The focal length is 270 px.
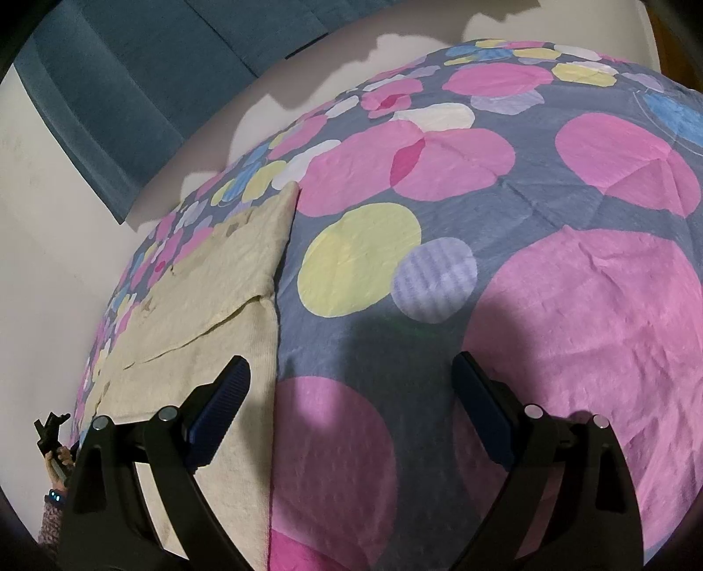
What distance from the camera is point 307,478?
101 millimetres

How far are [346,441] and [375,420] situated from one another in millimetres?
17

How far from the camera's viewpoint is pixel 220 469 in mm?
117

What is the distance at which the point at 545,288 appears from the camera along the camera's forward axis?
0.318ft

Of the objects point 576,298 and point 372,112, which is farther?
point 372,112

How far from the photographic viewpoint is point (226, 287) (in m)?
0.242

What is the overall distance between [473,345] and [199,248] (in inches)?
16.68

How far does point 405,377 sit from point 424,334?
22 mm

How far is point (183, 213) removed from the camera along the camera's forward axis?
65.3 cm

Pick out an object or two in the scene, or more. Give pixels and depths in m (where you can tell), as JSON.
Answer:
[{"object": "teal padded panel", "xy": [132, 88]}, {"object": "cream knitted garment", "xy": [211, 308], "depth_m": 0.236}, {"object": "spotted bedspread", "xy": [571, 308], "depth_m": 0.085}]

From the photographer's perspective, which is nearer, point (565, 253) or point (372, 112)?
point (565, 253)

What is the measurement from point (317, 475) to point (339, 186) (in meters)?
0.241

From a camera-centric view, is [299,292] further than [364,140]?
No

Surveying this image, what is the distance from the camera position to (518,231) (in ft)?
0.398

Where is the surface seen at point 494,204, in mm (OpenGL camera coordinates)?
(86, 47, -141)

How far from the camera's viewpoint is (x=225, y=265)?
0.273m

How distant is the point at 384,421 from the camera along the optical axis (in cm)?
10.3

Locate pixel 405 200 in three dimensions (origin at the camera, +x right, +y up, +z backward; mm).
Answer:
(40, 60, -189)
